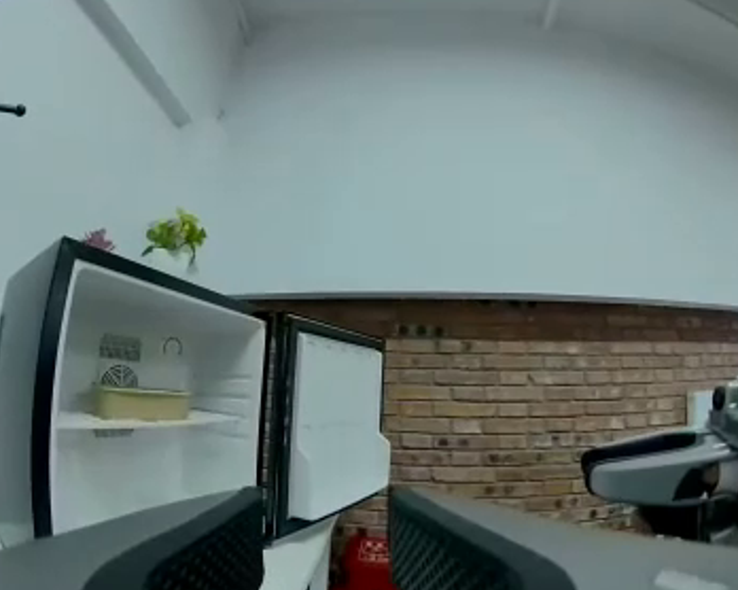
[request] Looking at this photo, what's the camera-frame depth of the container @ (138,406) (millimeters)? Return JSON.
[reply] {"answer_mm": 388}
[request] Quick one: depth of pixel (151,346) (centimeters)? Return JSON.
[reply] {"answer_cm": 55.9}
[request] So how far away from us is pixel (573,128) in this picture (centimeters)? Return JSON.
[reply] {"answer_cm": 125.6}
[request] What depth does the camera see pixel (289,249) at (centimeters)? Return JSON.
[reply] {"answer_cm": 116.1}
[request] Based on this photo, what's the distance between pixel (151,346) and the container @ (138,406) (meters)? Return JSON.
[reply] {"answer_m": 0.207}
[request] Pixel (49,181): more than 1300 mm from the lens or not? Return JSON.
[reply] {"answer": false}
